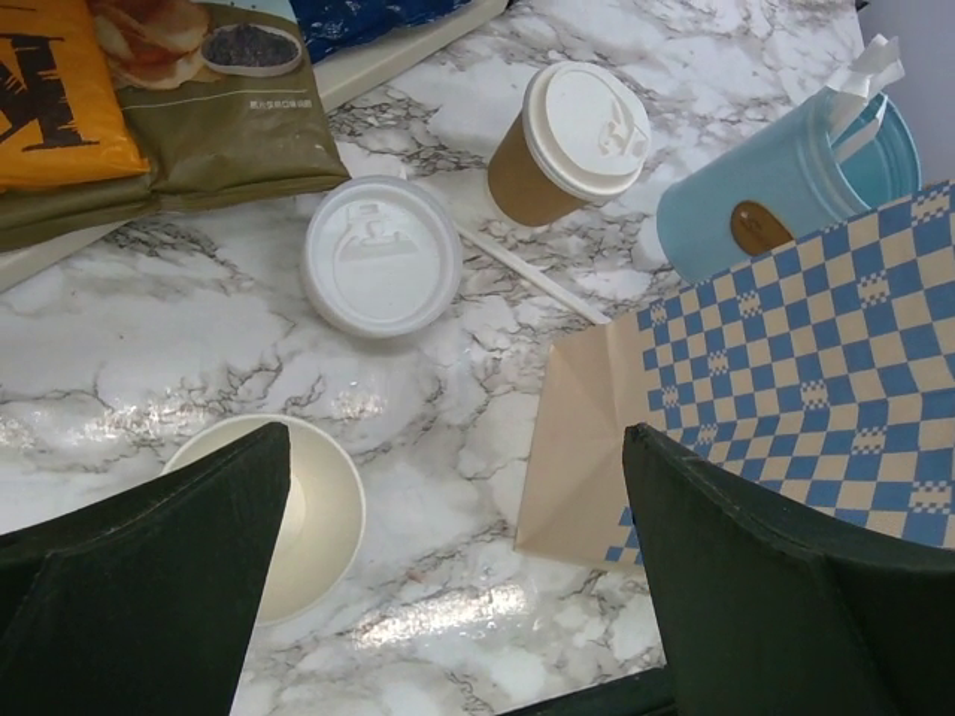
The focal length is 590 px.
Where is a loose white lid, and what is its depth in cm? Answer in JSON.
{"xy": [382, 257], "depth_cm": 34.9}
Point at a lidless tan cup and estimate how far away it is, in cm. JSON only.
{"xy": [314, 516], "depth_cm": 32.0}
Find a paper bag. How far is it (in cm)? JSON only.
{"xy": [746, 403], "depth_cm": 28.3}
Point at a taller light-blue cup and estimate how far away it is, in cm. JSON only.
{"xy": [776, 187], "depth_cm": 40.3}
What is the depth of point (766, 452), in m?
0.268
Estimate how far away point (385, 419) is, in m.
0.369
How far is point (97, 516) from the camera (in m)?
0.088
